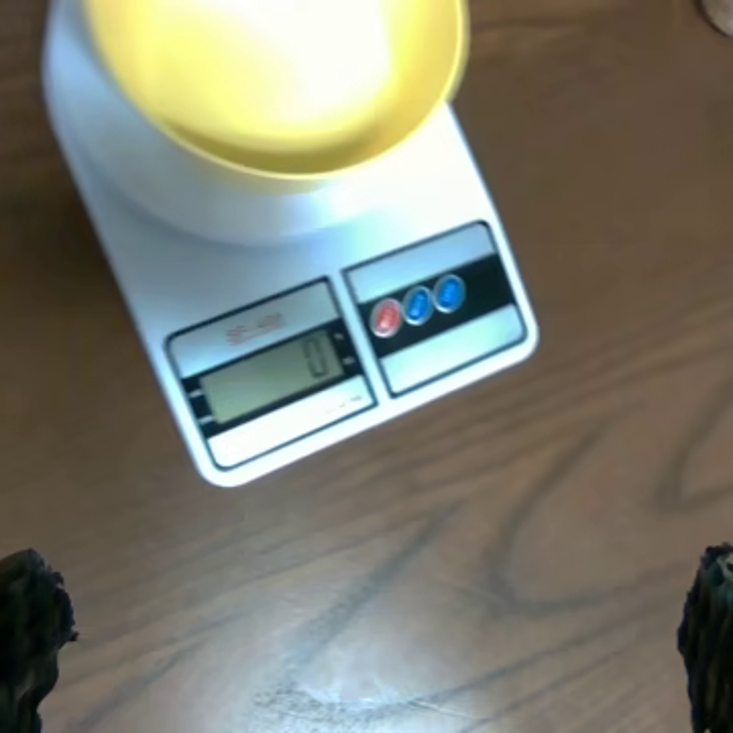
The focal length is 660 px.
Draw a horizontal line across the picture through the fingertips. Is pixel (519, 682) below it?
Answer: yes
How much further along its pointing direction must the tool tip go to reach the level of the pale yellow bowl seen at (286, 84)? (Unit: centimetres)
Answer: 19.2 cm
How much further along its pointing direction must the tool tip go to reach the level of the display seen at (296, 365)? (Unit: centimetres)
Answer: 16.0 cm
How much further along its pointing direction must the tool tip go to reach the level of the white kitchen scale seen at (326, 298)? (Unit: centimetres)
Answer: 17.4 cm
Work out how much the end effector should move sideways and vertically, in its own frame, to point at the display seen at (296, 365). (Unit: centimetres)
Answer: 3.2 cm left; 4.0 cm down
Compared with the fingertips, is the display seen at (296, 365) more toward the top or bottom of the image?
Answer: top
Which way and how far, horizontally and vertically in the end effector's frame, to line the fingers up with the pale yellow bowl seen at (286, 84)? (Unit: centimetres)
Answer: 3.4 cm left; 5.9 cm up
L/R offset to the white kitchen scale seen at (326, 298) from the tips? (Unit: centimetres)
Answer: 2.1 cm left
